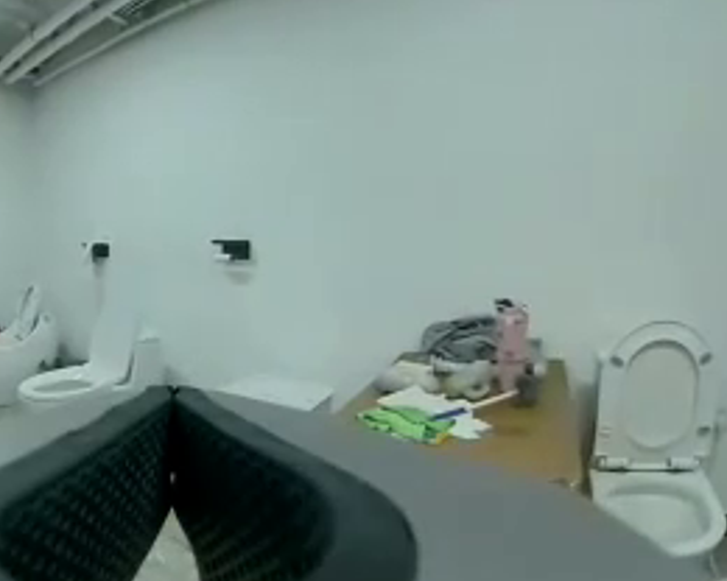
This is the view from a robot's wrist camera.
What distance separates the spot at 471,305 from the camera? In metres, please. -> 1.64 m
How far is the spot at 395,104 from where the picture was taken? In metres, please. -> 1.63 m
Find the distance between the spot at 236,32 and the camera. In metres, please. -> 1.81 m
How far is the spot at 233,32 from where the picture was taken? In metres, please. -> 1.82 m
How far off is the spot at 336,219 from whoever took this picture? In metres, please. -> 1.77 m
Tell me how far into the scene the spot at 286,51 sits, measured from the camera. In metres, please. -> 1.74 m
